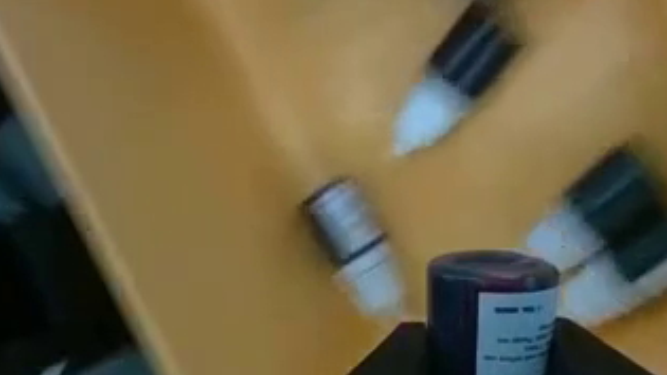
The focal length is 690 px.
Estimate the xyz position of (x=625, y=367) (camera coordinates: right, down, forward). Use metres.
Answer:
(0.036, 0.022, 0.080)

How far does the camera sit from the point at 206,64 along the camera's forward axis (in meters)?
0.224

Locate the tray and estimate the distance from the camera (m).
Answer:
[138,159], 0.184 m

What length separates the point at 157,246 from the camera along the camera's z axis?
0.566 feet

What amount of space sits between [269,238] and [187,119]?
0.042 metres

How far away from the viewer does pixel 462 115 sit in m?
0.194

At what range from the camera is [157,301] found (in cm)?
16.2

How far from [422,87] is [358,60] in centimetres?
2.8

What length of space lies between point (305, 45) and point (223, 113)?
0.110ft

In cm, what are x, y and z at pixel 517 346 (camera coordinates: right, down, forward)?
(2.3, 2.0, 8.3)

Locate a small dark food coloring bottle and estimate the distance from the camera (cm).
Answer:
(492, 350), 8.3 cm

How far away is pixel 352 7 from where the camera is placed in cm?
21.3

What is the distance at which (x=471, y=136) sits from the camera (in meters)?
0.202

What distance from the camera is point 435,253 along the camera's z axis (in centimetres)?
21.0

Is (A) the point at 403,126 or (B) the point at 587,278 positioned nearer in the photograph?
(B) the point at 587,278

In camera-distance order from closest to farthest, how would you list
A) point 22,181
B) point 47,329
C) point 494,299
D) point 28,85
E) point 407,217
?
point 494,299
point 28,85
point 47,329
point 407,217
point 22,181

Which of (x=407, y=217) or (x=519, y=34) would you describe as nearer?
(x=519, y=34)

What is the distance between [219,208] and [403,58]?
0.231 ft

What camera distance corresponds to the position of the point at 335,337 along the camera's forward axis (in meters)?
0.201
